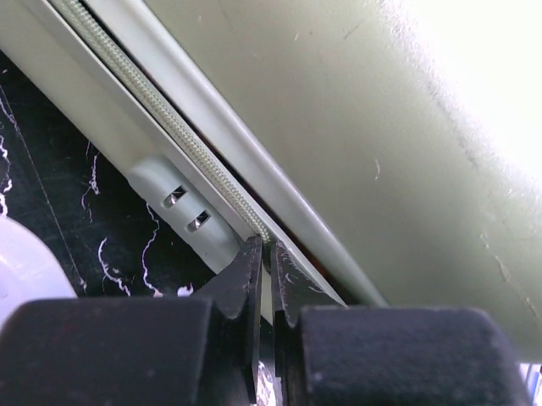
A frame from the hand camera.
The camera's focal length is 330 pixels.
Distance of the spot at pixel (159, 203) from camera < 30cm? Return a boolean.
true
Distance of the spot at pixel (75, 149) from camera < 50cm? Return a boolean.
true
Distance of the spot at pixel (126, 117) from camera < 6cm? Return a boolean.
false
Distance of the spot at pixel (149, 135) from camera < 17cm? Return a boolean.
true
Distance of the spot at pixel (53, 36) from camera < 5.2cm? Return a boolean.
false
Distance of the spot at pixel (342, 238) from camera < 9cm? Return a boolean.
false
